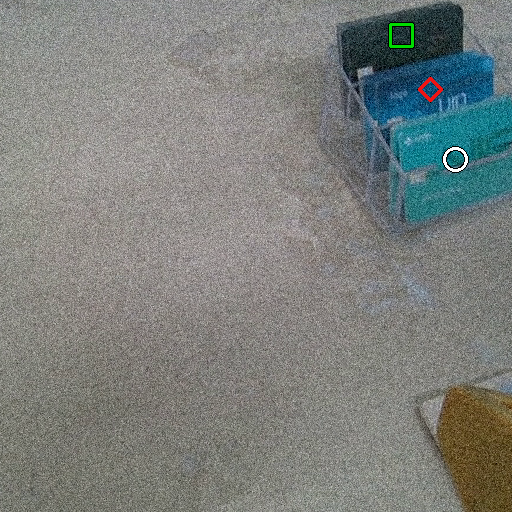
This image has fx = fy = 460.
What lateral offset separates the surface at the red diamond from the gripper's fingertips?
0.138 m to the right, roughly.
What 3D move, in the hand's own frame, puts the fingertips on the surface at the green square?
0.123 m to the right, 0.065 m up and 0.249 m forward, gripper frame.
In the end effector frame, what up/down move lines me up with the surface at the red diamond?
Estimate: 0.035 m up.
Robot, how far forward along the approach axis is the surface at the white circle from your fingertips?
0.206 m in the pointing direction.
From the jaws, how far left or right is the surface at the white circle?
About 0.152 m to the right.
